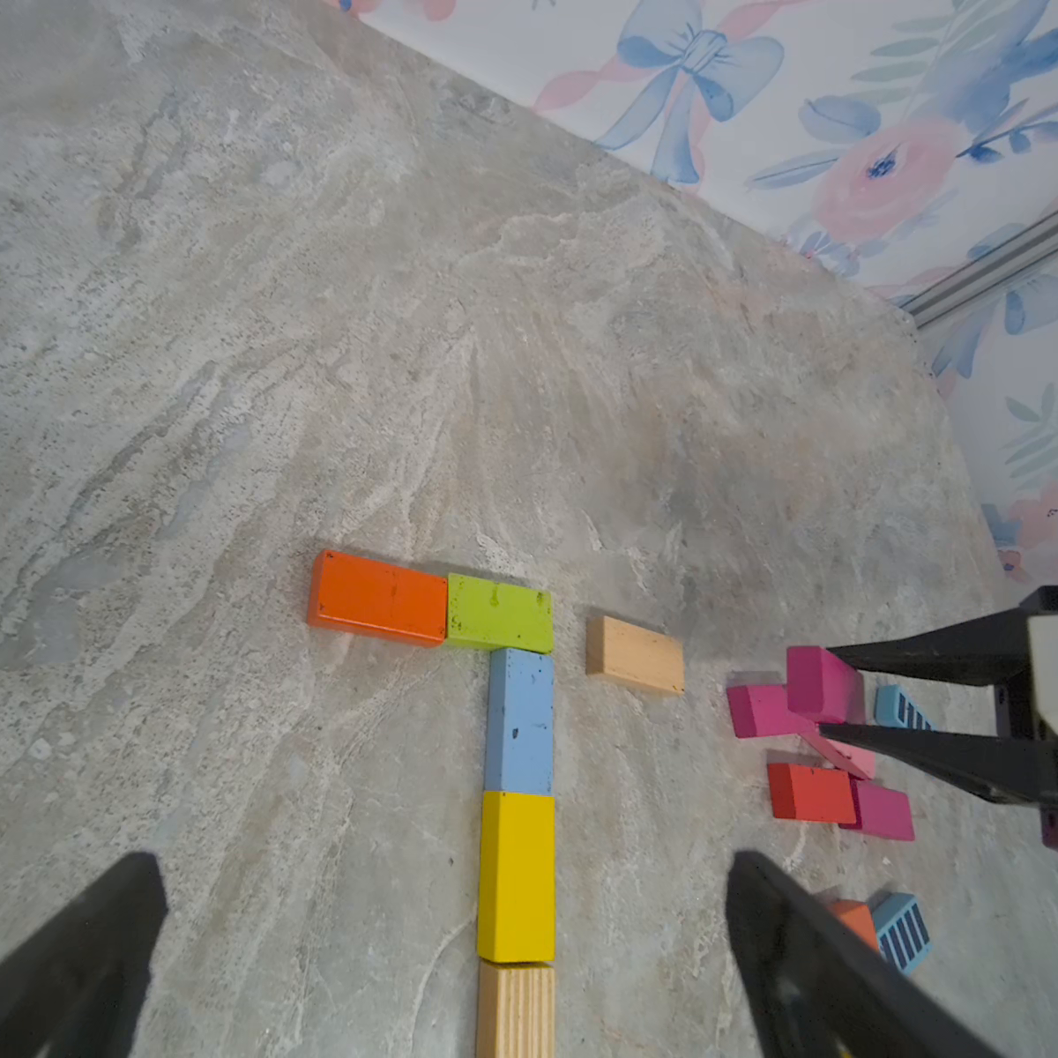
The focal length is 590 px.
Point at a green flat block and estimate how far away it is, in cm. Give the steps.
Position in the image: (500, 615)
Endpoints: (496, 649), (502, 583)
Size in pixels = √((502 - 496)² + (649 - 583)²) = 66 px
Real size ≈ 3.0 cm
Distance = focal length · real size / size in pixels = 590 · 3.0 / 66 = 26.8 cm
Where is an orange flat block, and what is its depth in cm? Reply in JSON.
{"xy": [378, 596], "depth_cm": 25.7}
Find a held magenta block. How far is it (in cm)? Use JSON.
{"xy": [817, 681], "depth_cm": 27.2}
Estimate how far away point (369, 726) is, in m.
0.25
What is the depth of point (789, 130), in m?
0.53
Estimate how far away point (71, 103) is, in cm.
27.5
